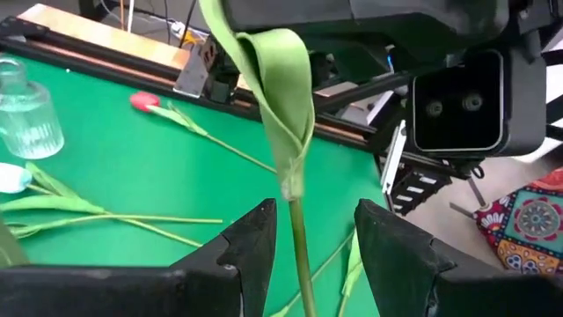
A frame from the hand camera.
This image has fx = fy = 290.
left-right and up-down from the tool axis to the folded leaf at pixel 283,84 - left: 0.4 in, up: 1.9 in
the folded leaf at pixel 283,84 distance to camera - 3.0 in
